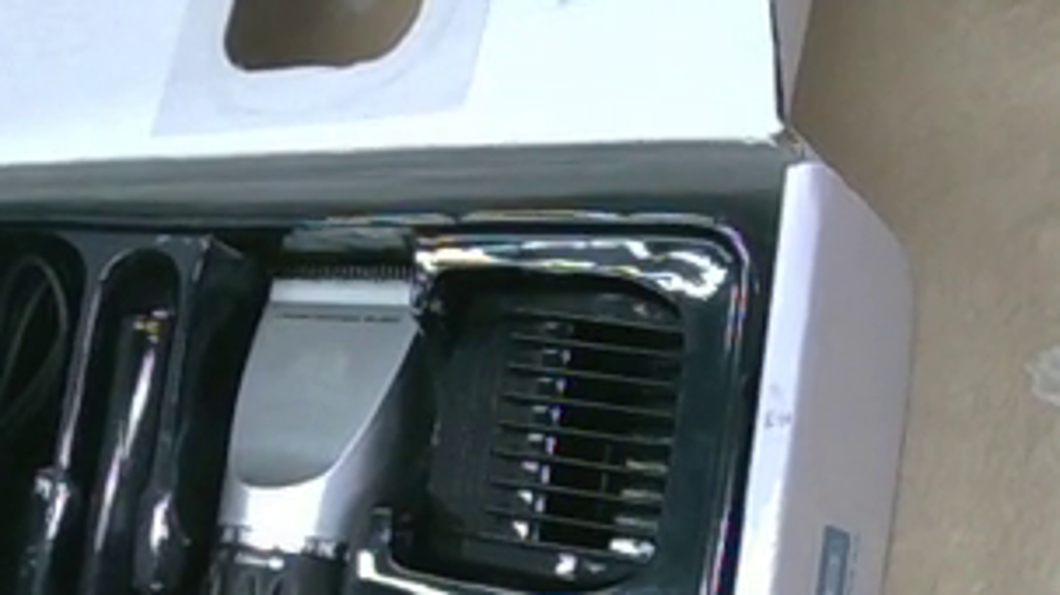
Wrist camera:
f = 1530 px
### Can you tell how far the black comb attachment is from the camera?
~25.1 centimetres

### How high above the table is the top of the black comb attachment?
~5.1 centimetres

